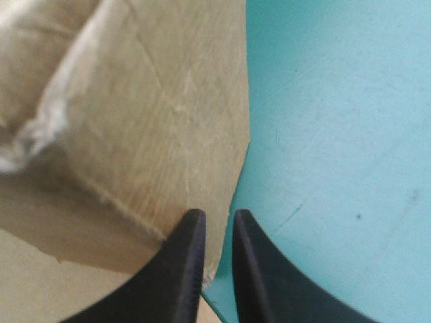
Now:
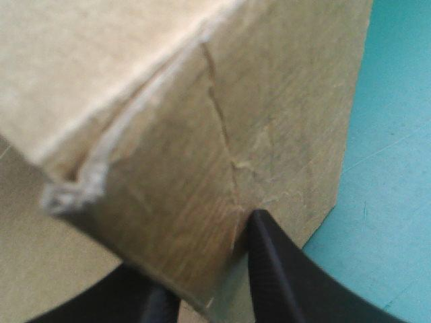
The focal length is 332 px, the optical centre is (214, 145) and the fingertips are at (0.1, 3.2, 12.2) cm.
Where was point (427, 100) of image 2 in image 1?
[323, 38]
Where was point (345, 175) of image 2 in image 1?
[259, 109]
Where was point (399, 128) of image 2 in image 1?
[302, 64]
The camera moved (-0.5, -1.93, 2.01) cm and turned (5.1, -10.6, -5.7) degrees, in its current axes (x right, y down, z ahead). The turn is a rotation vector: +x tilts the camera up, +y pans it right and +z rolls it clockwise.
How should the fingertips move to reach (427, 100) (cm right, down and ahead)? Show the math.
Match in image 1: (323, 38)
Lens distortion: small
Without the rotation = (323, 38) rotated by (-5.1, 10.6, 5.7) degrees = (402, 77)
Disparity in x = 402 - 427 = -25 px
Pixels from centre = 402 - 214 = 188 px
Depth = (focal length * move right - pixels from centre * move ahead) / disparity = (332 * (-0.5) - 188 * 2.01) / (-25) = (-166 - 377.88) / (-25) = -543.88 / (-25) = 21.8 cm
Right of the camera ~ 13.8 cm
Down from the camera ~ -2.9 cm
From the fingertips = (right, down, depth) - fingertips = (13.8, -2.9, 21.8) - (0.1, 3.2, 12.2) = (13.7, -6.1, 9.6) cm
Is that point where the fingertips would close? no
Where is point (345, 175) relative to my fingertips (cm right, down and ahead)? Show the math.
Match in image 1: (259, 109)
Lens distortion: small
Without the rotation = (259, 109) rotated by (-5.1, 10.6, 5.7) degrees = (326, 146)
Disparity in y = 146 - 175 = -29 px
Pixels from centre = 146 - 145 = 1 px
Depth = (focal length * move down - pixels from centre * move ahead) / disparity = (332 * (-1.93) - 1 * 2.01) / (-29) = (-640.76 - 2.01) / (-29) = -642.77 / (-29) = 22.2 cm
Right of the camera = (x - centre x) * depth / focal length = (345 - 214) * 22.2 / 332 = 8.8 cm
Down from the camera = (y - centre y) * depth / focal length = (175 - 145) * 22.2 / 332 = 2.0 cm
From the fingertips = (right, down, depth) - fingertips = (8.8, 2.0, 22.2) - (0.1, 3.2, 12.2) = (8.7, -1.2, 10.0) cm
Is that point where the fingertips would close? no
